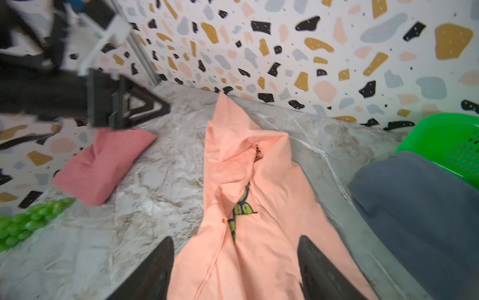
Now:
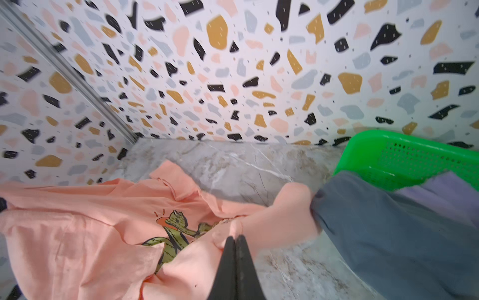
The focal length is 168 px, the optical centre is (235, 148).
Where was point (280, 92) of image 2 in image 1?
[342, 44]
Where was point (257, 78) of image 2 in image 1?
[317, 18]
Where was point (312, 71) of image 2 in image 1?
[401, 15]
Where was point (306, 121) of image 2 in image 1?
[361, 91]
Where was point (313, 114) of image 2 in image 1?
[374, 82]
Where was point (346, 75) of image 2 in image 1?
[449, 28]
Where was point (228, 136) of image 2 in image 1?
[259, 95]
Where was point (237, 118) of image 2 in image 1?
[275, 74]
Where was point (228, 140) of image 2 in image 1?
[257, 100]
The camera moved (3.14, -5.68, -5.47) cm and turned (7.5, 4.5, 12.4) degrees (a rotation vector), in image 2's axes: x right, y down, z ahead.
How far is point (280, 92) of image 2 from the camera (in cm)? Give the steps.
Match in image 1: (342, 44)
Lens distortion: small, but non-square pixels can throw off triangulation
Depth by eye ≈ 44.8 cm
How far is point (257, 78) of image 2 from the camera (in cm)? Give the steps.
Match in image 1: (317, 18)
Lens distortion: small, but non-square pixels can throw off triangulation
Depth by eye ≈ 43.8 cm
